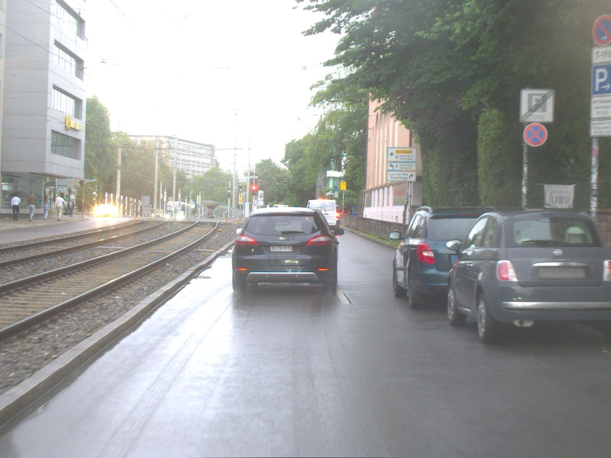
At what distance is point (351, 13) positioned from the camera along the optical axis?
35210 millimetres

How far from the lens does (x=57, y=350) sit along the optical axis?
12949mm

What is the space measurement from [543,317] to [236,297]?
828 centimetres

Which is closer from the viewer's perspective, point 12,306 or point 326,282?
point 12,306

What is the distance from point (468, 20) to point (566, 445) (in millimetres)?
26228

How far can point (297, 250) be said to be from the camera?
21.5 metres

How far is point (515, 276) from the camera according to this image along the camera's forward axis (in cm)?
1420

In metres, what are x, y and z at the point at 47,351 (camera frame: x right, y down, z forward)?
(-2.55, 1.20, 12.92)

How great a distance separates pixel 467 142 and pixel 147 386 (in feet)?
133

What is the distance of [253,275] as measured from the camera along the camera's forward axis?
21.5 meters

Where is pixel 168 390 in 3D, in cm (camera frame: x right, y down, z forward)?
(-111, 130, 1062)

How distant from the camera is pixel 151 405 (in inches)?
389

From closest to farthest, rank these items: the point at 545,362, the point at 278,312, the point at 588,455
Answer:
the point at 588,455, the point at 545,362, the point at 278,312

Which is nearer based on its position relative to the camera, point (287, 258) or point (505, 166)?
point (287, 258)

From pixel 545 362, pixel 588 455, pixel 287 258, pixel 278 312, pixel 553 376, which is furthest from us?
pixel 287 258

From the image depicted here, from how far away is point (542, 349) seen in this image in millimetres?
14049

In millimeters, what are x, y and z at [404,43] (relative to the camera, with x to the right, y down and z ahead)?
(2654, -4917, 34914)

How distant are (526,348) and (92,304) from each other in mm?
6958

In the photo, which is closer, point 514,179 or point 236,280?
point 236,280

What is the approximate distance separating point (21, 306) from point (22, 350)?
5.61m

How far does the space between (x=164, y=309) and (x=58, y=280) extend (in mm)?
5754

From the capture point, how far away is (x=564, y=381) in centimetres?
1132

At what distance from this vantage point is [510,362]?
13.2 metres
